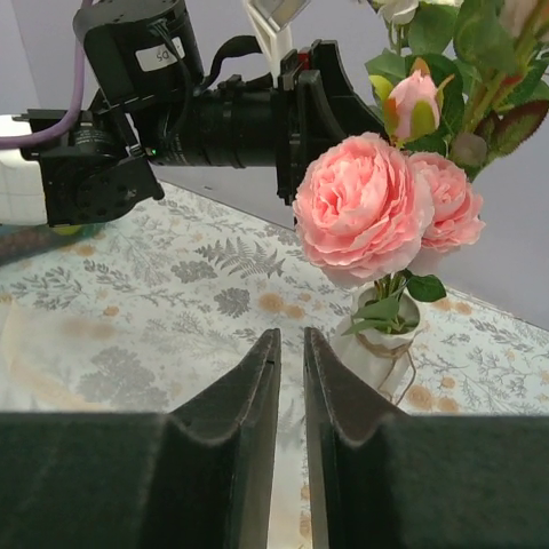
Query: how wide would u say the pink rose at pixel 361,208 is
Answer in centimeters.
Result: Roughly 7 cm
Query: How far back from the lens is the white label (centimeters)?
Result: Roughly 28 cm
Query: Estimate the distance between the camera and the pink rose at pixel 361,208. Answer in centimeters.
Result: Roughly 21 cm
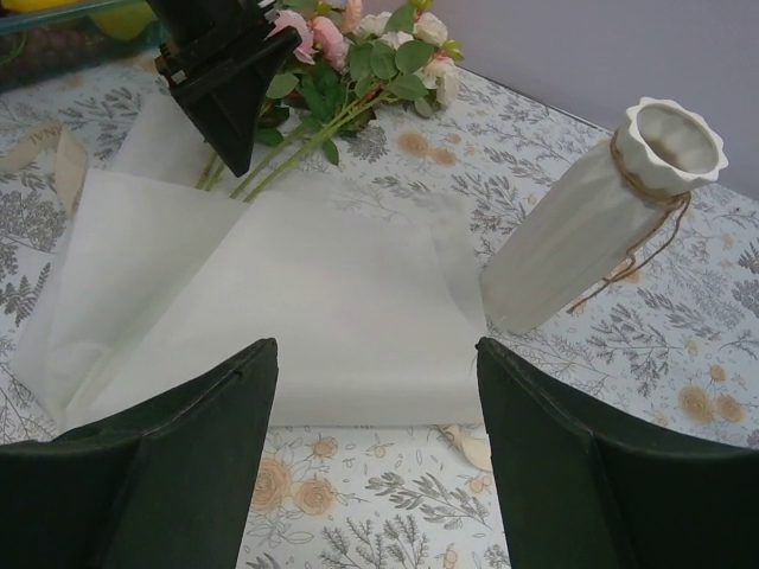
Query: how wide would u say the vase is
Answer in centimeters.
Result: Roughly 8 cm
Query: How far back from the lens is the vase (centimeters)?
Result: Roughly 32 cm
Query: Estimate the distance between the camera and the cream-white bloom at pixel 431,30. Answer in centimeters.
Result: Roughly 59 cm
